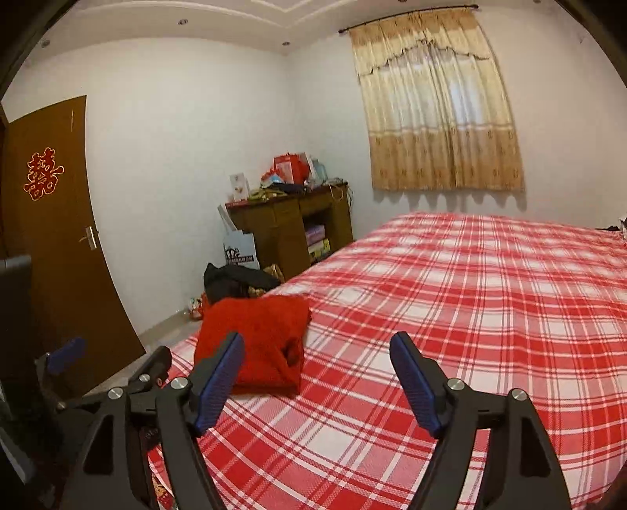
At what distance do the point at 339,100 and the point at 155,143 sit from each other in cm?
189.2

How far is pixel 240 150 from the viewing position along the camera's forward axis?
2030 mm

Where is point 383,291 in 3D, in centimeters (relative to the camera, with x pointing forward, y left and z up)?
(54.8, -15.7, -4.9)

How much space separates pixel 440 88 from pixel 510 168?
922mm

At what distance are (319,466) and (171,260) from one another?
1.89 meters

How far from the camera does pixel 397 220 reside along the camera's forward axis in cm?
123.5

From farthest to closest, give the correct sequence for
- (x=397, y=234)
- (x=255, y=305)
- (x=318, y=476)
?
1. (x=397, y=234)
2. (x=255, y=305)
3. (x=318, y=476)

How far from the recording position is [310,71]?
7.052ft

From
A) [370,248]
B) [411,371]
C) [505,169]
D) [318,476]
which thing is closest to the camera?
[411,371]

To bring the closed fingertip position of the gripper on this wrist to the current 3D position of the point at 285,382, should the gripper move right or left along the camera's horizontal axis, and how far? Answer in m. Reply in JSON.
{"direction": "left", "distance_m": 0.044}

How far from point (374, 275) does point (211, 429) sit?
1.698 feet

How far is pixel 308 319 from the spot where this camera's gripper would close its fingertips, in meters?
0.34

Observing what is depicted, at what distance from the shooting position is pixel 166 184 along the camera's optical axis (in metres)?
1.55

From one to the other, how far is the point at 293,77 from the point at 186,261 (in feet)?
8.26

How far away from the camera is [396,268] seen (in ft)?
2.14

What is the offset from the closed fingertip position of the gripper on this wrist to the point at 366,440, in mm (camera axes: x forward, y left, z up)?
(99, -60, -164)

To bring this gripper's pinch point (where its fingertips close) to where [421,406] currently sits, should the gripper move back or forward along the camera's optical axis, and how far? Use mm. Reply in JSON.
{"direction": "back", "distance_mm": 46}

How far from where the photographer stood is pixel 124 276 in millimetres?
1371

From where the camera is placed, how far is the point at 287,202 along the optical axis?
182.1cm

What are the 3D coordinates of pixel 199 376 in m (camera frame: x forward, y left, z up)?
(0.087, 0.050, -0.045)

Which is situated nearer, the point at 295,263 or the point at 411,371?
the point at 411,371

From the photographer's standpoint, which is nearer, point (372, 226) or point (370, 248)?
point (370, 248)

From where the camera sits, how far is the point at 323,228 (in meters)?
2.27

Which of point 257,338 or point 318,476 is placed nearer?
point 318,476

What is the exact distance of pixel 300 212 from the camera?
1.97 metres

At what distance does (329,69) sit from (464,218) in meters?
2.28

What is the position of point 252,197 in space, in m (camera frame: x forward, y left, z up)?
(1.755, 0.484, 0.558)
